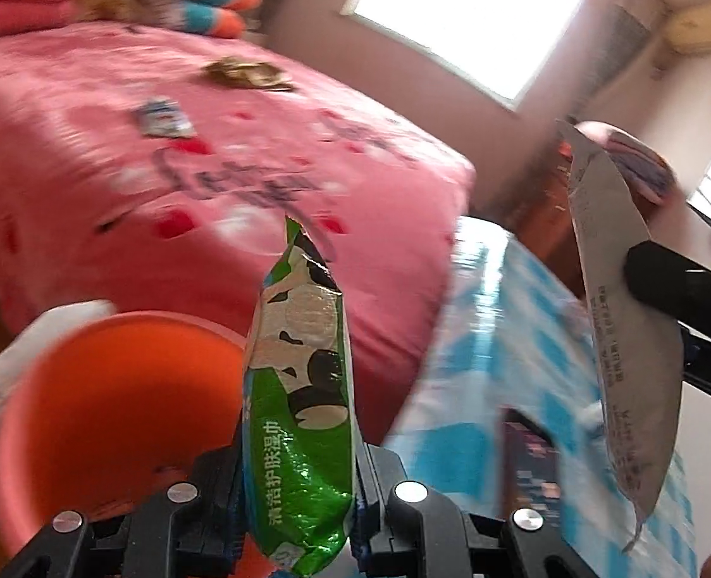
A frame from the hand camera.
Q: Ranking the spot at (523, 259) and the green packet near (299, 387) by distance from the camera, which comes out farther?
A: the spot at (523, 259)
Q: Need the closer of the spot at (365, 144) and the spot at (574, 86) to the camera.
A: the spot at (365, 144)
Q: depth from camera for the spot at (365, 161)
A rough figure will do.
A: 871 millimeters
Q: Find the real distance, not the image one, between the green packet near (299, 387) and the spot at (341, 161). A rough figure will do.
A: 776 millimeters
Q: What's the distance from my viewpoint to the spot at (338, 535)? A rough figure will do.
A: 71 millimeters
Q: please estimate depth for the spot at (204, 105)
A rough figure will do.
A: 741 millimeters
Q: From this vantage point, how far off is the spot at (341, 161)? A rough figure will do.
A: 805 millimeters
